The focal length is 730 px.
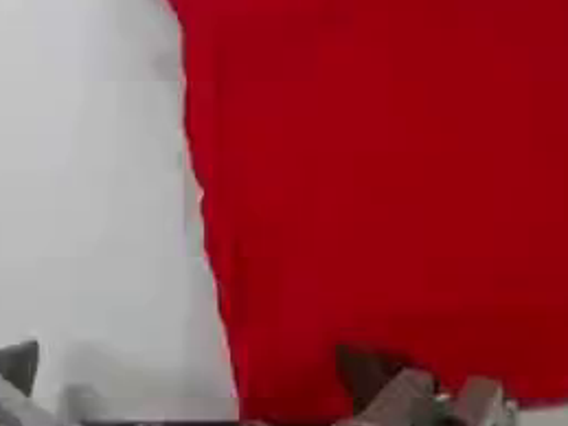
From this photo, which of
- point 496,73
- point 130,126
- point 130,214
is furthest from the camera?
point 496,73

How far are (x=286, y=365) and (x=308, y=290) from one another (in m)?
0.036

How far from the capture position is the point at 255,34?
441 millimetres

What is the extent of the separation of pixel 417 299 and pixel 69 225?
14.1cm

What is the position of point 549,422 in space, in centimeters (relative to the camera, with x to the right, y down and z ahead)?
(7.6, 6.1, 23.4)

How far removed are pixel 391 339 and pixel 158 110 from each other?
185 mm

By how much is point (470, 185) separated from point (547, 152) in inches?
1.80

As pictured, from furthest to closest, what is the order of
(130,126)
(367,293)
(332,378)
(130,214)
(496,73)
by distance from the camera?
(496,73), (130,126), (130,214), (367,293), (332,378)

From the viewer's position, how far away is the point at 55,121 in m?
0.364

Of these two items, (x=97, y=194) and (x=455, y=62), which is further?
(x=455, y=62)

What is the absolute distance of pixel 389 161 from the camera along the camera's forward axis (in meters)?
0.334

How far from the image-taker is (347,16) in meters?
0.465

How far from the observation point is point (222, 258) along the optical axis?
0.274 meters

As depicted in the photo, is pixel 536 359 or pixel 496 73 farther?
pixel 496 73

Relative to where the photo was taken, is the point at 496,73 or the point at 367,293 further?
the point at 496,73

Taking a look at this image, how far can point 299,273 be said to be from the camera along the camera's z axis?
273 millimetres

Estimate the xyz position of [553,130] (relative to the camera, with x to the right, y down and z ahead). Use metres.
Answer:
(0.120, -0.038, 0.357)

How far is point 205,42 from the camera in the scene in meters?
0.428

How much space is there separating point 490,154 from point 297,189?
0.294ft

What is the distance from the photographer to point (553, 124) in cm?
36.3

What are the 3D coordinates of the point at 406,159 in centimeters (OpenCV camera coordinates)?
(5.2, -2.4, 33.6)

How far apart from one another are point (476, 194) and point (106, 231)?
15.3cm

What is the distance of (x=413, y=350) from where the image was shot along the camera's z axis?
245mm
